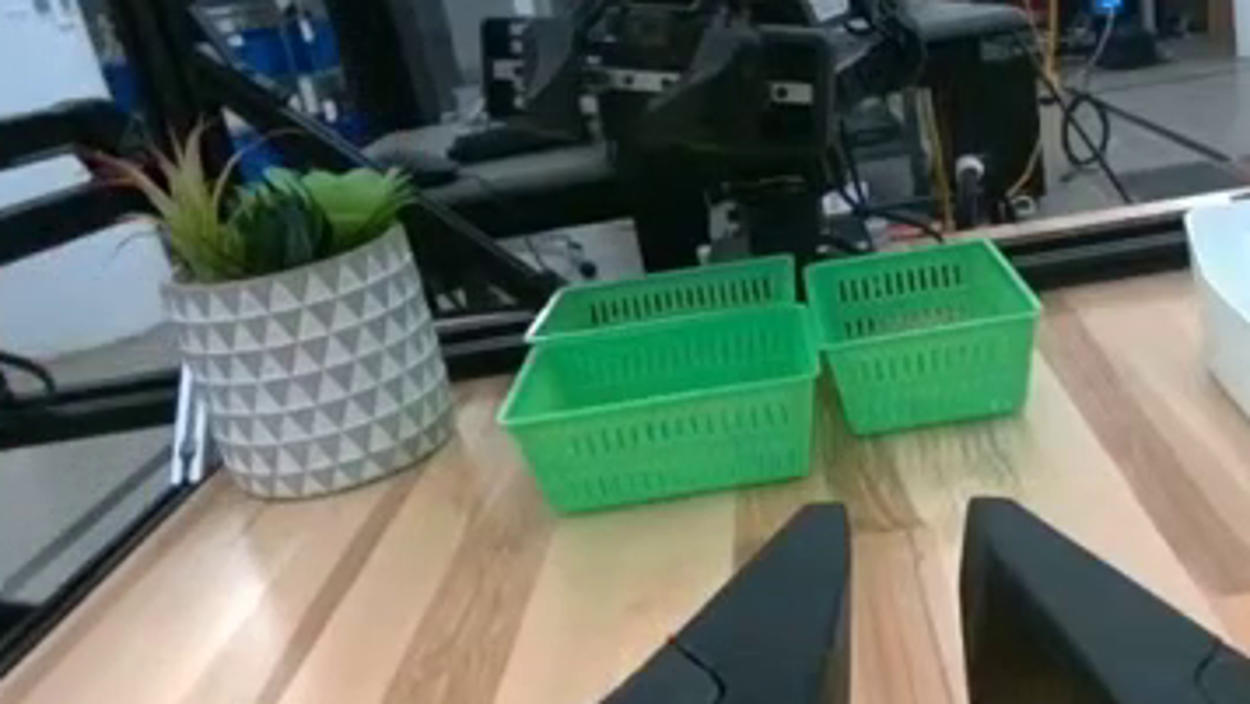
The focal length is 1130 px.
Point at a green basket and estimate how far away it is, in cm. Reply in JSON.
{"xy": [954, 362], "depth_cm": 57.2}
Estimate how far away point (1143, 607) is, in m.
0.079
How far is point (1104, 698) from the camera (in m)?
0.066
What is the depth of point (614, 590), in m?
0.503
